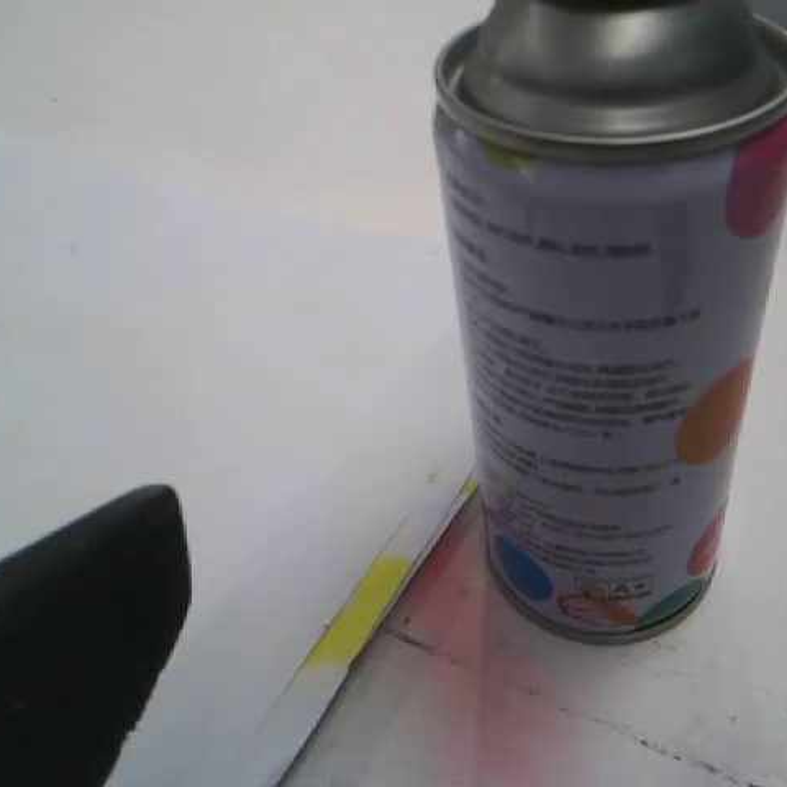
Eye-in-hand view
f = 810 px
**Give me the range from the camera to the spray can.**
0.125 m

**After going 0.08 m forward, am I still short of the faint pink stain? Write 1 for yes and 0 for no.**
0

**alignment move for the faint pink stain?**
right by 0.003 m / down by 0.063 m

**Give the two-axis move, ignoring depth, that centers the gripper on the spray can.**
right by 0.015 m / up by 0.037 m

